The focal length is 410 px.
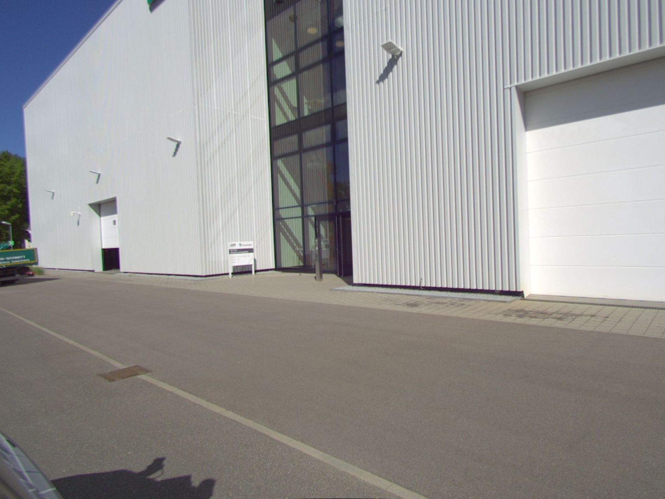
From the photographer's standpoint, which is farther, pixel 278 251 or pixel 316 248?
pixel 278 251

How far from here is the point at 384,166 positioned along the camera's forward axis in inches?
430

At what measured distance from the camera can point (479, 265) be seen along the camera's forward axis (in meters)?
9.26

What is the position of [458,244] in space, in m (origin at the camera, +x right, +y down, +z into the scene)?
(2.93, -0.12, 9.58)

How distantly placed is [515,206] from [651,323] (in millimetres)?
3367

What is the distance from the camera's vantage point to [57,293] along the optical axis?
54.0 ft

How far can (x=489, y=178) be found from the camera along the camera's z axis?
29.5 feet

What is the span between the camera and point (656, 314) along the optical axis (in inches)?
268

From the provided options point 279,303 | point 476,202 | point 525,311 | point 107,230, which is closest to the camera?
point 525,311

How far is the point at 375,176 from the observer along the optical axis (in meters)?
11.1

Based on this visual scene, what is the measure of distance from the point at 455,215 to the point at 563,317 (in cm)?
345

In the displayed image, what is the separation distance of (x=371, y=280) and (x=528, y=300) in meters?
4.09

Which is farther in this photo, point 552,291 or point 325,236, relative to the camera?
point 325,236

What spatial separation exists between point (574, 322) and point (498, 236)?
2790mm

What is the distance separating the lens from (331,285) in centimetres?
1394

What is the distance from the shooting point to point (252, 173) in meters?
19.6

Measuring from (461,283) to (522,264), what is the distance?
4.67ft

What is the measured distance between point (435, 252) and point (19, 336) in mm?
8910

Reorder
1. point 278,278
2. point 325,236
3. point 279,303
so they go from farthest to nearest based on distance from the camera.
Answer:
point 325,236 → point 278,278 → point 279,303

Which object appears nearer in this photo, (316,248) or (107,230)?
(316,248)

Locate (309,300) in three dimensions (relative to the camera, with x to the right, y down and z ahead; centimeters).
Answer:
(-57, 125, 1055)

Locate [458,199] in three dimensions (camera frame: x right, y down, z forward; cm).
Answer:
(292, -113, 953)

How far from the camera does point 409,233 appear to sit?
10.5 meters
